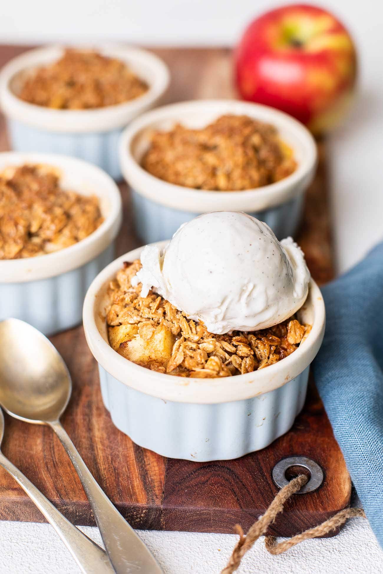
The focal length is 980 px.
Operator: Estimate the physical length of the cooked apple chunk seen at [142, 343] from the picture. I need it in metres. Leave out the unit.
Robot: 0.025
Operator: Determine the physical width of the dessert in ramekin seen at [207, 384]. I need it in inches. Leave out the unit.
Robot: 3.6
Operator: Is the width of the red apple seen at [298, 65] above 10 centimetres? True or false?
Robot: False
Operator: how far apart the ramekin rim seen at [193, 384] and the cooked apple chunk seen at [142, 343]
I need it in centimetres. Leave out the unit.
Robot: 3.3
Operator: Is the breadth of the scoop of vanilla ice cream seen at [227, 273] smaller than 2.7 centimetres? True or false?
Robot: False
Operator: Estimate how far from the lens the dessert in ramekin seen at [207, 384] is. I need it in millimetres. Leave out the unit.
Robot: 358
